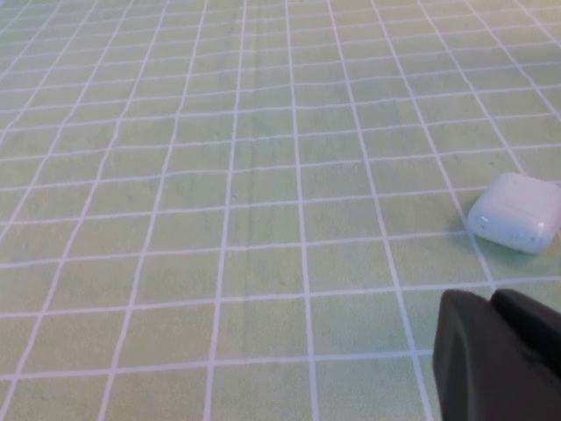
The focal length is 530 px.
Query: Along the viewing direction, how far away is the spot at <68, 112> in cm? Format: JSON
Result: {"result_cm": 46.3}
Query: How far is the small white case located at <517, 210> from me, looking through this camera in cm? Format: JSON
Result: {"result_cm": 28.9}
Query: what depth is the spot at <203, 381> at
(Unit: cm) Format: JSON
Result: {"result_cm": 25.2}
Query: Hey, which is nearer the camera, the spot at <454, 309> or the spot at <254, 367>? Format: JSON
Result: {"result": "spot at <454, 309>"}
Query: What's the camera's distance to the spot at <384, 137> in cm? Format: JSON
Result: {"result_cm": 39.2}
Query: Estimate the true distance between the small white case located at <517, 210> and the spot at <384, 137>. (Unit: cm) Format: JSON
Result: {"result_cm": 12.7}
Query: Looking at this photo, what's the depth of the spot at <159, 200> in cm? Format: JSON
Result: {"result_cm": 36.0}
